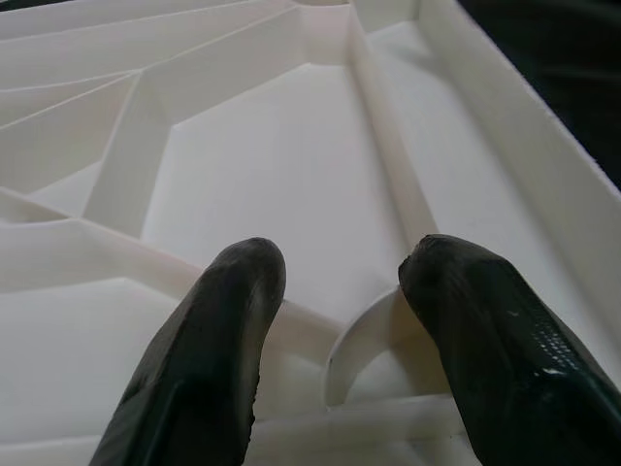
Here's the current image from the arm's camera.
depth check: the point at column 508, row 233 beyond the point at column 448, row 133?
A: No
B: Yes
A

Of the point at column 343, row 207 and the point at column 413, row 38, which one is farther from the camera?
A: the point at column 343, row 207
B: the point at column 413, row 38
B

What's the z-distance of the point at column 314, row 219 from the camera?
A: 4.3cm
B: 15.3cm
C: 8.1cm
D: 28.7cm
B

camera to the point at column 126, row 309 distance pls
A: 9.4cm
B: 13.5cm
B

Let me know the depth of the point at column 277, row 97.
A: 21.2cm
B: 38.9cm
C: 130.5cm
D: 71.2cm
A

How far is the point at column 277, row 97 located from the point at column 343, row 207?
A: 6.2cm
B: 8.9cm
C: 12.8cm
B

